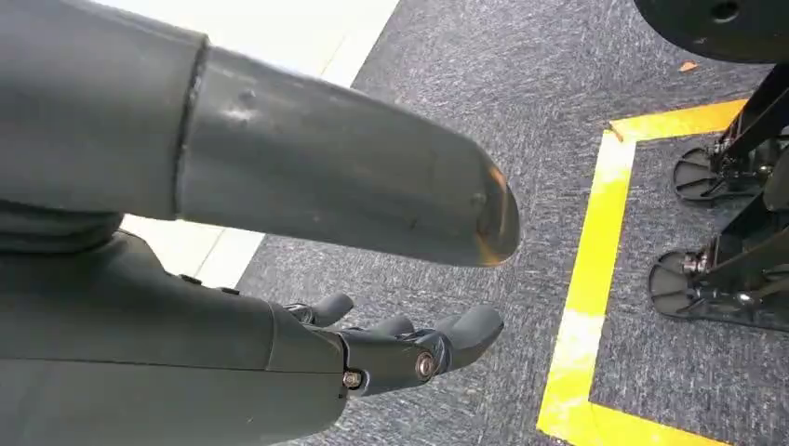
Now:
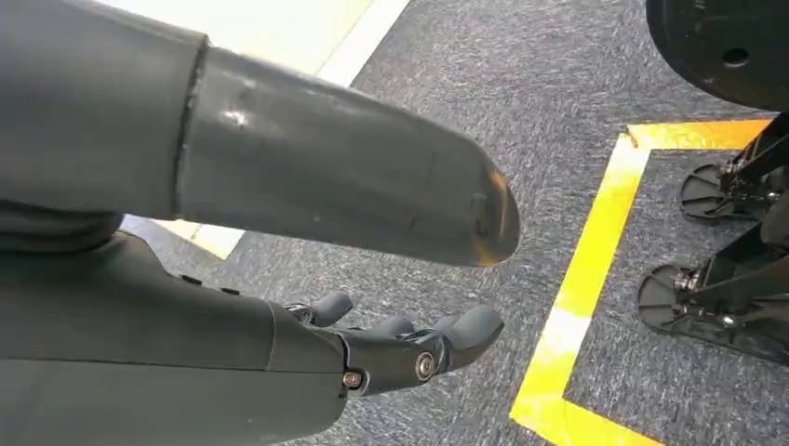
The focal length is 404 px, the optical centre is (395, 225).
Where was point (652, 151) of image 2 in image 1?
[638, 143]
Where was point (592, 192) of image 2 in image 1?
[585, 190]
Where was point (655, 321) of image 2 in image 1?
[670, 309]
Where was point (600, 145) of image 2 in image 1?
[586, 144]
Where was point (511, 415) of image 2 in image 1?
[538, 427]
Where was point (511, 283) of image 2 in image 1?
[518, 291]
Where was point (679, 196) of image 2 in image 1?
[672, 182]
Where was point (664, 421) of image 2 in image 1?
[698, 411]
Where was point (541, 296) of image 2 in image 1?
[551, 300]
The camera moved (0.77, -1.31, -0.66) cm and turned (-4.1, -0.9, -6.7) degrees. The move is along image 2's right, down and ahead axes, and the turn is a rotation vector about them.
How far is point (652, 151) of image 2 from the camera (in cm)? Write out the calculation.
In image 1: (638, 143)
Lens distortion: small
Corrected for the turn = (638, 143) rotated by (4.1, 0.9, 6.7) degrees = (660, 142)
Parallax in y = 142 - 151 = -9 px, too small to triangulate
Depth by eye ~ 63.2 cm
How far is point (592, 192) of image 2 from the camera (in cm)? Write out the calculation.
In image 1: (585, 190)
Lens distortion: small
Corrected for the turn = (585, 190) rotated by (4.1, 0.9, 6.7) degrees = (599, 184)
Parallax in y = 184 - 192 = -8 px, too small to triangulate
Depth by eye ~ 65.7 cm
